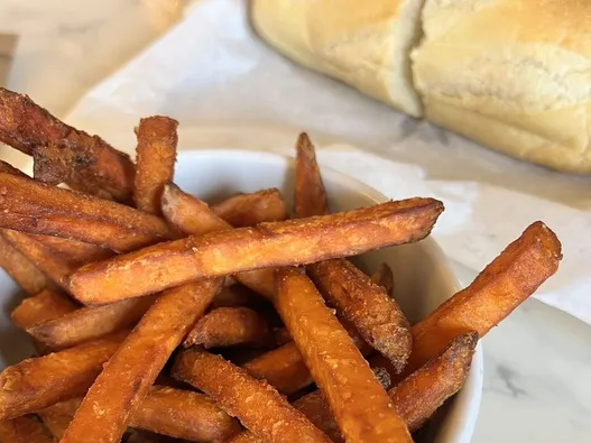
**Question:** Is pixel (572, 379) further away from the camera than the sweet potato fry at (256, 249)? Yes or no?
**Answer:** Yes

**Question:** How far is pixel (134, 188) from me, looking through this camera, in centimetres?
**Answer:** 29.5 cm

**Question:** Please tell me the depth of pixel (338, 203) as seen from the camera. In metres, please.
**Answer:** 0.311 m

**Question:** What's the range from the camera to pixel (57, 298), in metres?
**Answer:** 0.296 m

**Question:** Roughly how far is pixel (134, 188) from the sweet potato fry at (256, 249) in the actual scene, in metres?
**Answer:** 0.047 m

